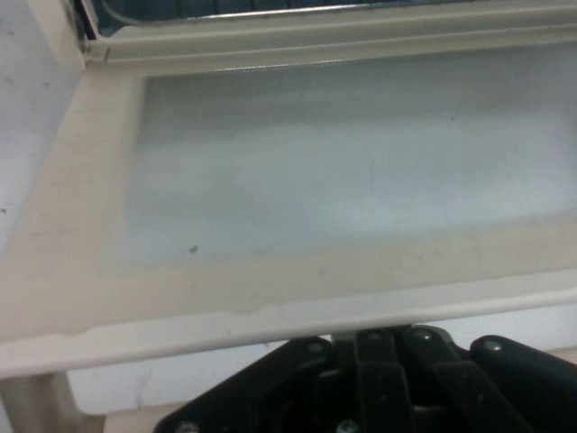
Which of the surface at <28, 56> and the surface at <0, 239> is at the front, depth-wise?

surface at <0, 239>

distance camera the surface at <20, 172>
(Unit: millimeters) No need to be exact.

357

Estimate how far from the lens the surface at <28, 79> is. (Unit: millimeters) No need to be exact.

384

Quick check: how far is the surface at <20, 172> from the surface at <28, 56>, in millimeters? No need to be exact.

93

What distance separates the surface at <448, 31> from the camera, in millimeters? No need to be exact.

367

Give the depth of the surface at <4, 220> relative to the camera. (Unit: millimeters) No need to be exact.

343

